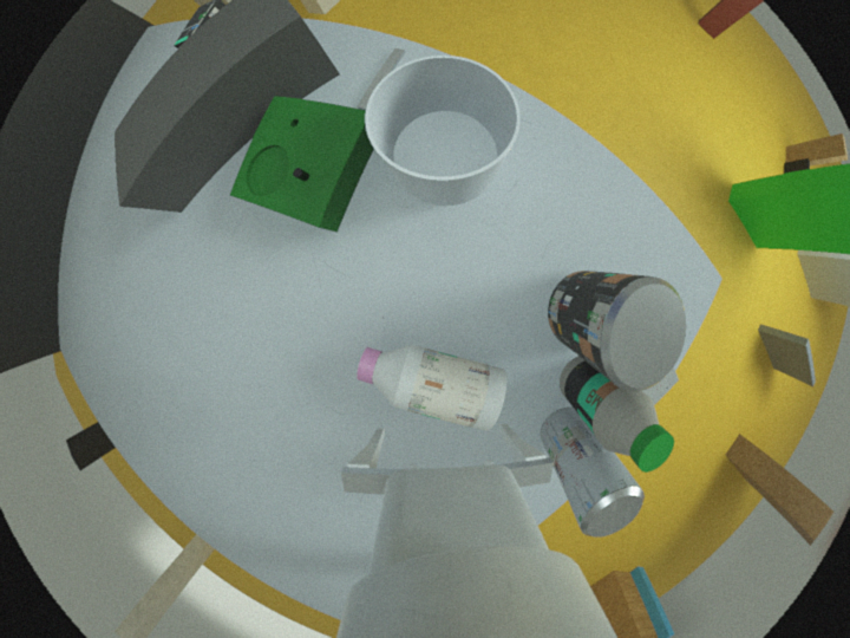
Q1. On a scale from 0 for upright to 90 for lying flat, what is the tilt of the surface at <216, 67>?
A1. 90 degrees

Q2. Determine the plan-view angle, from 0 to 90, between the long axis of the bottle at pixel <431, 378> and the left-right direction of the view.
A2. 15 degrees

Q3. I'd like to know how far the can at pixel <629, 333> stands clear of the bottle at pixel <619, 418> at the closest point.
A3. 0.8 cm

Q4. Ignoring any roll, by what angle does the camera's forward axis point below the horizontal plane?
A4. 78 degrees

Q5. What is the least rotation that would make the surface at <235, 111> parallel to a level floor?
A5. 90 degrees

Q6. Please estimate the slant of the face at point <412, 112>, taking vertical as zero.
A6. 2 degrees

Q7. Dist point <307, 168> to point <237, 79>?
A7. 11.8 cm

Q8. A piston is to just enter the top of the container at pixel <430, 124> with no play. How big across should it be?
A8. 9.6 cm

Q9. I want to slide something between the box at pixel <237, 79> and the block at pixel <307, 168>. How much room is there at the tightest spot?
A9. 0.9 cm

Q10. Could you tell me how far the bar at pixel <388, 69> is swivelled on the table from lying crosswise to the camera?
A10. 66 degrees

